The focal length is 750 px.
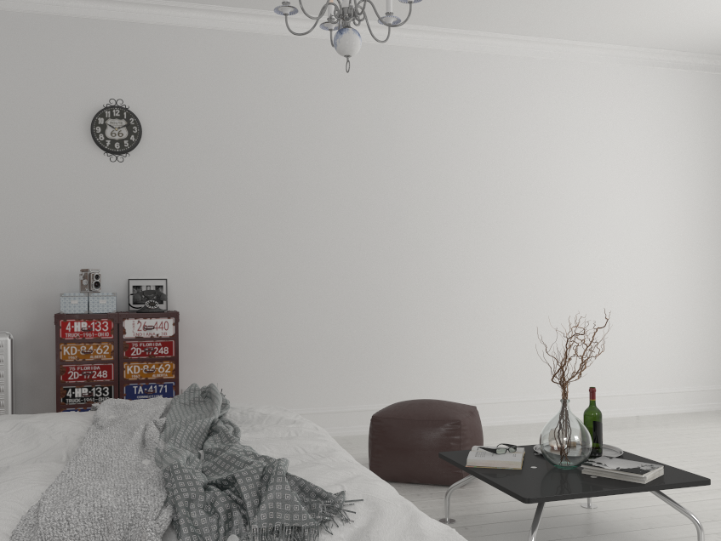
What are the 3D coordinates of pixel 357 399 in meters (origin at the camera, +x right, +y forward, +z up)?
(-0.02, 5.53, -0.95)

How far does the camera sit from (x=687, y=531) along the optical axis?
10.7 feet

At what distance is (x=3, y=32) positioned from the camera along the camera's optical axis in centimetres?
492

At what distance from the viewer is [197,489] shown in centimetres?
182

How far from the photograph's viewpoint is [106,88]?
200 inches

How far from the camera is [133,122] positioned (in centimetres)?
510

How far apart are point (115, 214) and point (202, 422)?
2.85 m

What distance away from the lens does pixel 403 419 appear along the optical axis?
4.10m

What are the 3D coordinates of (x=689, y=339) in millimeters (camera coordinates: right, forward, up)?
(2789, 6389, -589)

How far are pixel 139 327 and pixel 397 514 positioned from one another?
3.27 meters

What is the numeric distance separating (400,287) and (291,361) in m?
0.99

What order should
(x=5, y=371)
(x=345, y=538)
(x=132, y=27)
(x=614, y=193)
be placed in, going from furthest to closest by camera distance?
1. (x=614, y=193)
2. (x=132, y=27)
3. (x=5, y=371)
4. (x=345, y=538)

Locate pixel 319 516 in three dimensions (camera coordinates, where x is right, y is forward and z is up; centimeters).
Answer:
(-10, 182, -60)

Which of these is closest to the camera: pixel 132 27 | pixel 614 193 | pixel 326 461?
pixel 326 461

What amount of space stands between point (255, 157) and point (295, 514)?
12.7 feet

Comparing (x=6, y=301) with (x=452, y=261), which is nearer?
(x=6, y=301)

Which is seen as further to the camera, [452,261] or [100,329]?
[452,261]

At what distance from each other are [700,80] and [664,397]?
8.92ft

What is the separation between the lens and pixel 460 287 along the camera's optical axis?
5.79 metres

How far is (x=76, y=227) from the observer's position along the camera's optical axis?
501 cm

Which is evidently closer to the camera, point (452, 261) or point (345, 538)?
point (345, 538)

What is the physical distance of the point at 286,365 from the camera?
17.7ft

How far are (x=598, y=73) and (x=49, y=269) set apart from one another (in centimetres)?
447
